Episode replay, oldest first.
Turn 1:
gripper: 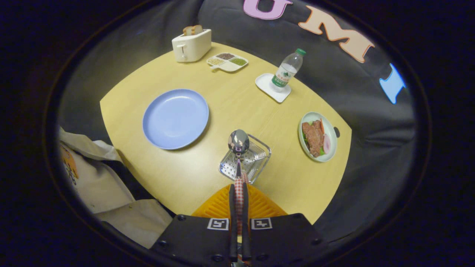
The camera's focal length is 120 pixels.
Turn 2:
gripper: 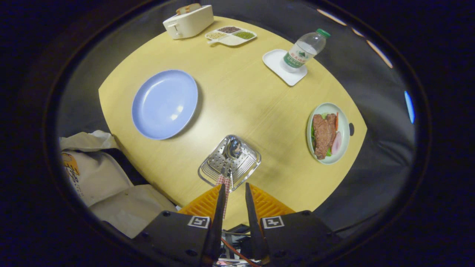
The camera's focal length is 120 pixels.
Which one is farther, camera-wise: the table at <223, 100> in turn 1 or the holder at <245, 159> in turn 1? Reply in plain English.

The table is further.

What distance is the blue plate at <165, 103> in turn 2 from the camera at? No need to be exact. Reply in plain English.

That's 276mm.

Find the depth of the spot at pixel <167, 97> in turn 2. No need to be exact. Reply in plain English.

About 274mm from the camera.

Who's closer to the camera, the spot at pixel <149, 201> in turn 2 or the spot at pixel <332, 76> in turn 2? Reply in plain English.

Closer: the spot at pixel <149, 201> in turn 2

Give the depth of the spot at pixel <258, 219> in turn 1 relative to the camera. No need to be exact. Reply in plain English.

Its depth is about 66mm.

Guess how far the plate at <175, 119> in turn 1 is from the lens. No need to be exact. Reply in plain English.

That's 325mm.

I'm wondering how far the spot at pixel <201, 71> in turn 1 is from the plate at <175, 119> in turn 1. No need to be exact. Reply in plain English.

Best guess: 259mm.

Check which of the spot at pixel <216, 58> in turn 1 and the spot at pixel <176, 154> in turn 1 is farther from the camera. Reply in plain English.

It would be the spot at pixel <216, 58> in turn 1.

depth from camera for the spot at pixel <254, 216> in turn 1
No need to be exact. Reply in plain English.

It's roughly 78mm from the lens.

